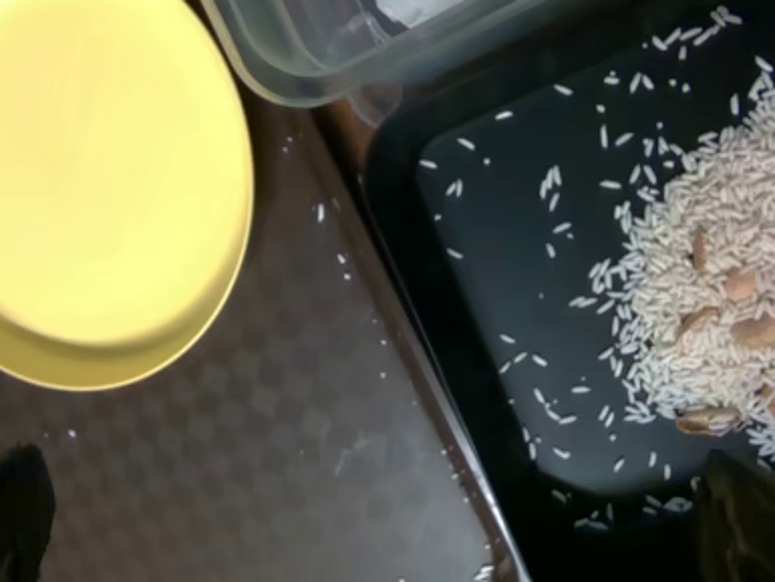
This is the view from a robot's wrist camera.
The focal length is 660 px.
What translation, sideways and vertical only, points the jaws at the black tray at (618, 576)?
Answer: Go 9.6 cm to the right and 13.9 cm down.
quick check: the yellow plate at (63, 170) left or right of the tool tip
Answer: Left, no doubt.
What is the depth gap between the gripper fingertips and the yellow plate, along the approach direction only?
Answer: Around 20.5 cm forward.
how far ahead along the gripper direction is the black tray at (618, 576)
Answer: 10.4 cm more.
